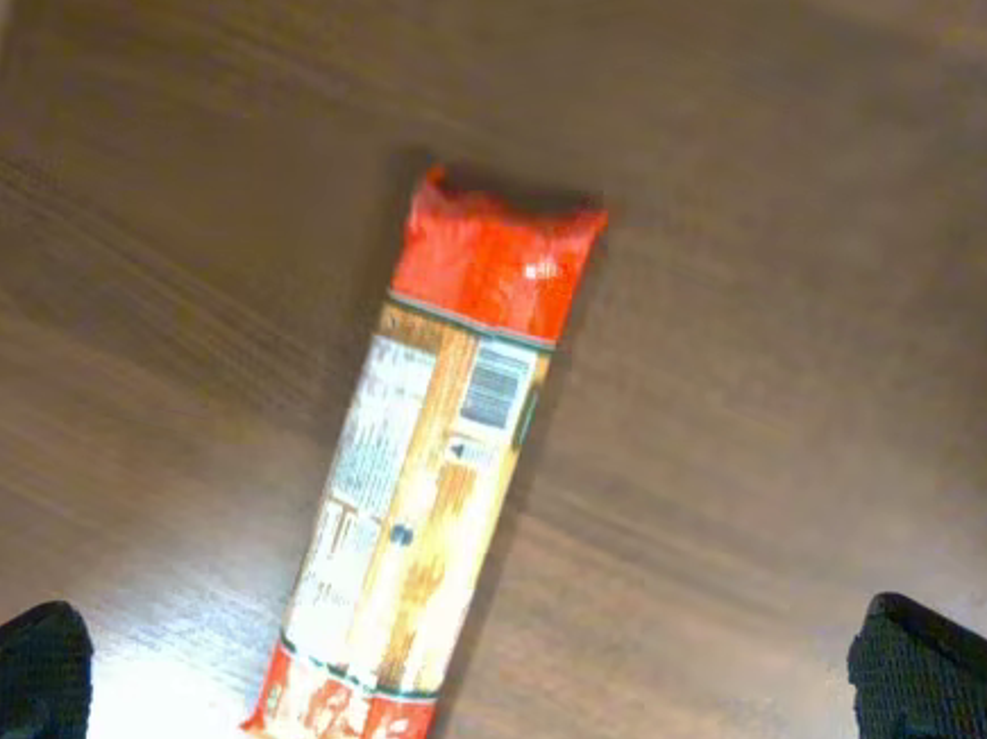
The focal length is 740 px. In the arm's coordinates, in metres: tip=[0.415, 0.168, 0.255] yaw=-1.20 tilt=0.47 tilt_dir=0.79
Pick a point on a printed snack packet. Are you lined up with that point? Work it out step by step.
Printed snack packet: pixel (491, 264)
Going straight down, the gripper lands at: (609, 437)
Error right in the picture ≈ -0.051 m
Error up in the picture ≈ 0.079 m
Picture right, in the arm's axes = (cos(yaw), sin(yaw)) = (cos(-1.20), sin(-1.20)) = (0.362, -0.932)
Picture up, in the arm's axes = (-sin(yaw), cos(yaw)) = (0.932, 0.362)
Move = error right · picture right + error up · picture up = -0.051 · (0.362, -0.932) + 0.079 · (0.932, 0.362) = (0.055, 0.076) m
Target = tip + move = (0.415, 0.168) + (0.055, 0.076) = (0.470, 0.244) m
Distance to move = √(0.055² + 0.076²) = 0.094 m
Lined up (within 0.02 m)? 0.094 ≥ 0.02, so no
